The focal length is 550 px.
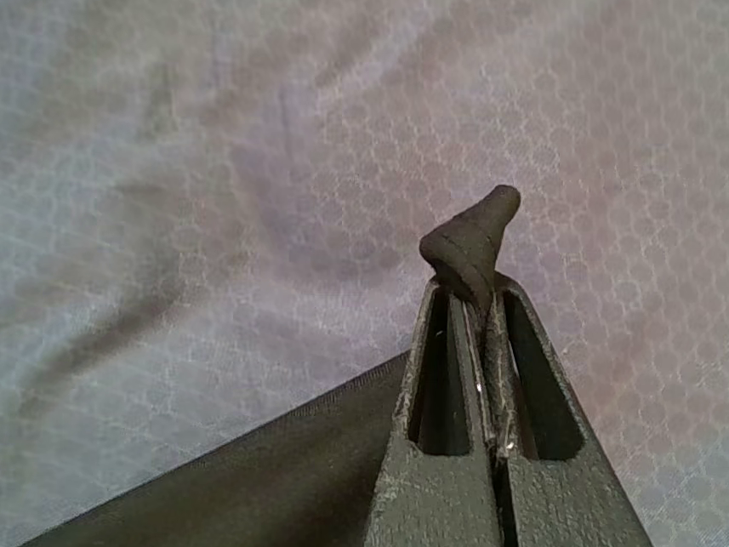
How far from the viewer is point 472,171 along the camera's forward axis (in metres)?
0.162

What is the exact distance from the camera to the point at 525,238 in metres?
0.157

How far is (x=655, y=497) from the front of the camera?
0.141 m

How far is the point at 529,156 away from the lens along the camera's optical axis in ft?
0.537

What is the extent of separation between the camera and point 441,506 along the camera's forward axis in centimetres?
7.2

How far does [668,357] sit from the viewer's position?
0.148 metres

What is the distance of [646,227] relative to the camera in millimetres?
160

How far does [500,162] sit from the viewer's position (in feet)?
0.533

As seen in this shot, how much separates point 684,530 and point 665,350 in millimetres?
50

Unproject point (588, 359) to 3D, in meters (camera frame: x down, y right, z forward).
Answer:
(0.025, 0.064, 0.149)

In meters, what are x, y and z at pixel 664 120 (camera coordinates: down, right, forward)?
(-0.050, 0.097, 0.167)
